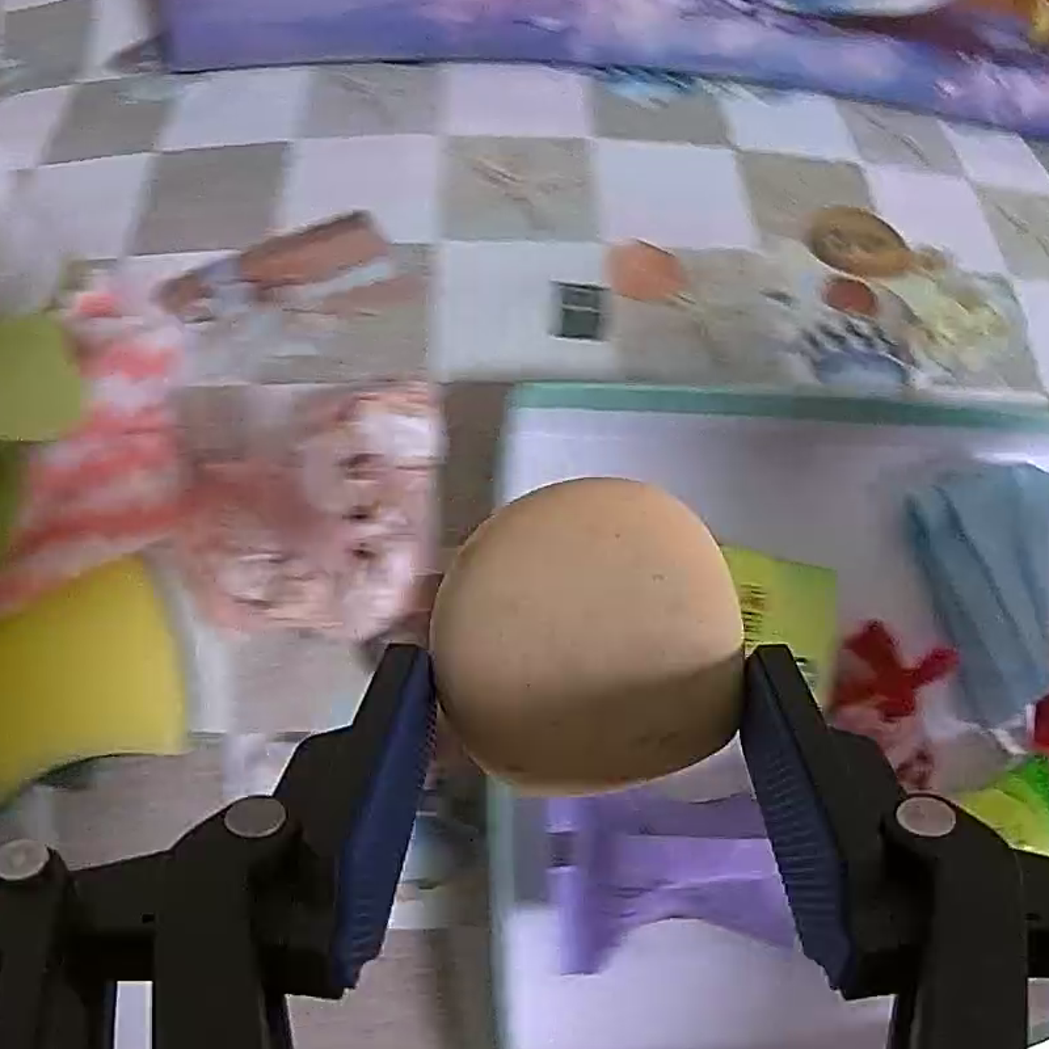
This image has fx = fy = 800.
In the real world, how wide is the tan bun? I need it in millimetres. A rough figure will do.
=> ~45 millimeters
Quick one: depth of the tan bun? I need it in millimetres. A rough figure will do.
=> ~111 millimeters
